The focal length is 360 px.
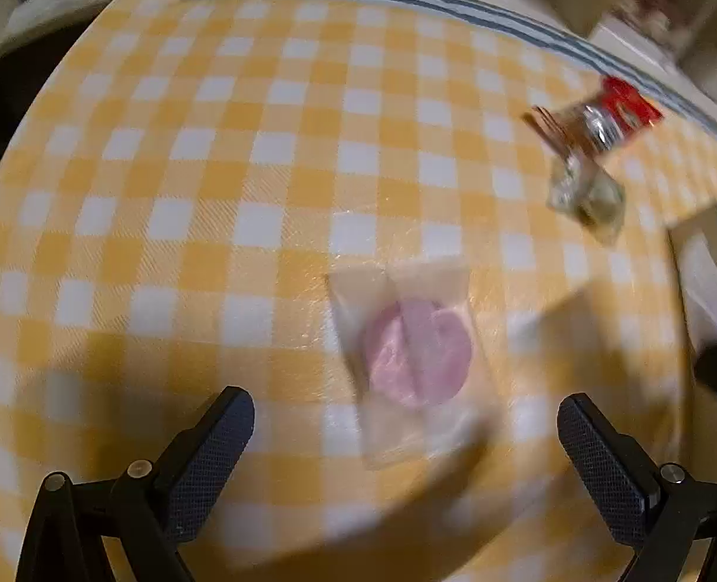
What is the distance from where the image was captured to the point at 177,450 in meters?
0.07

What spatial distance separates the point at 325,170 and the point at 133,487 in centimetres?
12.4

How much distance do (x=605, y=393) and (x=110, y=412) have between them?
0.20 meters

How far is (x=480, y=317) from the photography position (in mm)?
135

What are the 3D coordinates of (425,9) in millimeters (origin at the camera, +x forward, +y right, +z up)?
(190, 39, 186)

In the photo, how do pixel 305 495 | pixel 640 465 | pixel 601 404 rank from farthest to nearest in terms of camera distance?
1. pixel 601 404
2. pixel 305 495
3. pixel 640 465

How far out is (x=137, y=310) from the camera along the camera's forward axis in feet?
0.37

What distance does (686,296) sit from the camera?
0.15 m

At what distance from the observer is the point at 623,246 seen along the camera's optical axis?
0.16 metres

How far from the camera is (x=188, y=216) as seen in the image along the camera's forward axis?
12.5 centimetres

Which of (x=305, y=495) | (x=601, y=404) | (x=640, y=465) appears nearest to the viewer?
(x=640, y=465)

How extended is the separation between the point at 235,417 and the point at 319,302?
0.160 ft

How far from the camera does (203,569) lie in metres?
0.09

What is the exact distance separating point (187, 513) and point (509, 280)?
0.448 ft

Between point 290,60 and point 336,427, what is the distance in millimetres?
163

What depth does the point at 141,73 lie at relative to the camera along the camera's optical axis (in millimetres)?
139

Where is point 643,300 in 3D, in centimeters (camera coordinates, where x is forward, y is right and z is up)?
(15.5, 15.1, -0.6)

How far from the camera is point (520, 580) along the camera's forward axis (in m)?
0.10

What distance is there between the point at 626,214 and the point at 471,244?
0.11 meters

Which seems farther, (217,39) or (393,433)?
(217,39)

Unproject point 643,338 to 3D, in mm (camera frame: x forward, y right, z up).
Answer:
(148, 145, -26)

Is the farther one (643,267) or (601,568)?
(643,267)
